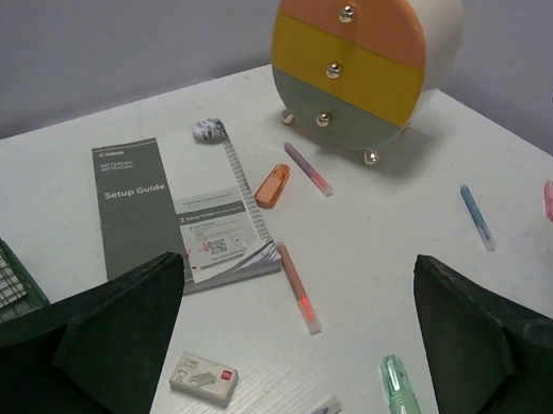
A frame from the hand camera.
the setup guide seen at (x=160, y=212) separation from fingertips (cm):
39.9
